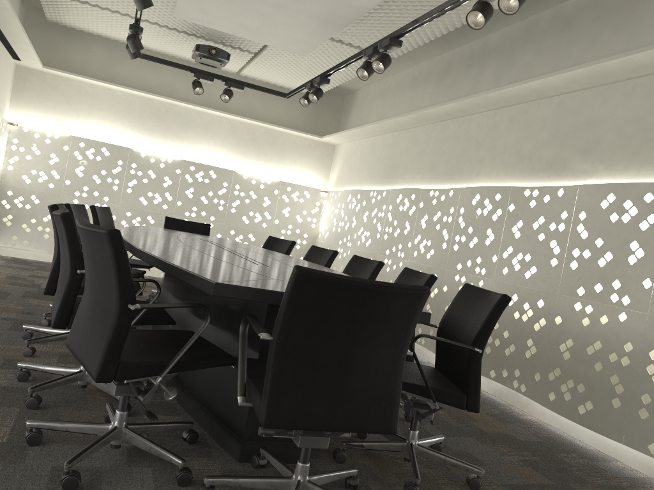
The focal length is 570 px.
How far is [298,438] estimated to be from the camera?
1679mm

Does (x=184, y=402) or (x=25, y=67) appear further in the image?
(x=25, y=67)

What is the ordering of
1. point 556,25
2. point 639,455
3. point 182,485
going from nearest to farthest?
point 182,485, point 639,455, point 556,25

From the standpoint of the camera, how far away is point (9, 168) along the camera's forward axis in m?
6.04

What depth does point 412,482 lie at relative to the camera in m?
1.99

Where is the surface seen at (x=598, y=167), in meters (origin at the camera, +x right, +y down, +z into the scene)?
(1.57, -0.45, 3.28)

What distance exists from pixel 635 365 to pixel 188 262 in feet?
7.22

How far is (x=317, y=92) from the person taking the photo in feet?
14.8

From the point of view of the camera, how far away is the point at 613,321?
9.69 feet

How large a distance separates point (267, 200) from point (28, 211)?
265 centimetres

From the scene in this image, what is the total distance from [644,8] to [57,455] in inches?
141

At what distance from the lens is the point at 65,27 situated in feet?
20.1

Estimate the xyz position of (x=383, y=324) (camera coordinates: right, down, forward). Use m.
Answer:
(0.16, 0.22, 1.59)

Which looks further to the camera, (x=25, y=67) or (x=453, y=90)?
(x=25, y=67)

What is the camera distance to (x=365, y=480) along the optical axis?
6.73ft

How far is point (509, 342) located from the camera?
363 centimetres

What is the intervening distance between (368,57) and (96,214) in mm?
2237

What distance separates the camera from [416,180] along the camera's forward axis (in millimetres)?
5222

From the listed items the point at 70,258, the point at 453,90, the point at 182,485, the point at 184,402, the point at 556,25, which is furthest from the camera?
the point at 453,90

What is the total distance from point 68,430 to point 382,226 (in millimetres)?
4037

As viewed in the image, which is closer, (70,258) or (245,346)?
(245,346)

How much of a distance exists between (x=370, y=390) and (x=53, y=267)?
1.88 meters

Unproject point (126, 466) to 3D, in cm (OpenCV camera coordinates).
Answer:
(-64, 71, 182)
